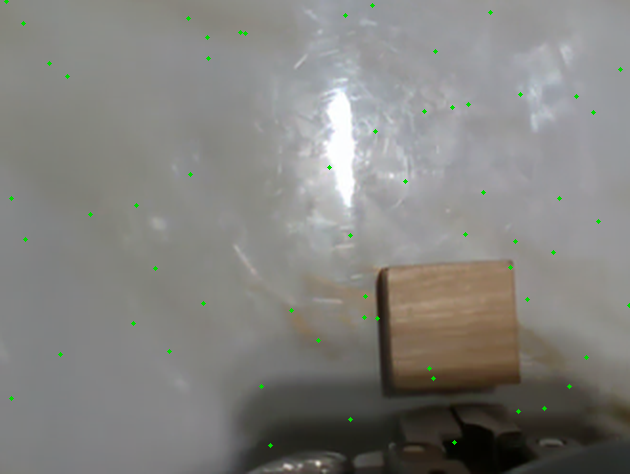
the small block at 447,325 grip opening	0.03 meters
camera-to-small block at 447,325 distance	0.21 meters
